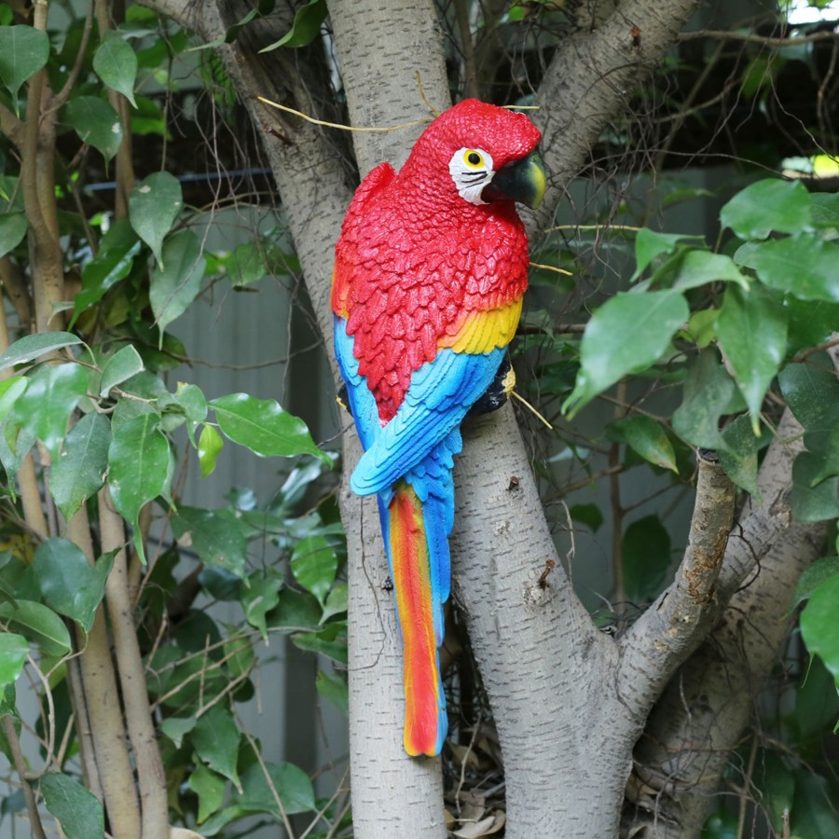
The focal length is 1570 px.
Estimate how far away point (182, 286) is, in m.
0.95
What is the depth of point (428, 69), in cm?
85.1
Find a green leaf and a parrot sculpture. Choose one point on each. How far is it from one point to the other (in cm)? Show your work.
Green leaf: pixel (138, 468), depth ≈ 74.1 cm
Parrot sculpture: pixel (430, 350), depth ≈ 77.6 cm
Difference in the image plane ≈ 15.0 cm
Depth difference = 77.6 − 74.1 = 3.5 cm
Total distance = √(difference in the image plane² + depth difference²) = √(15.0² + 3.5²) = 15.4 cm
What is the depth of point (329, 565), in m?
0.99
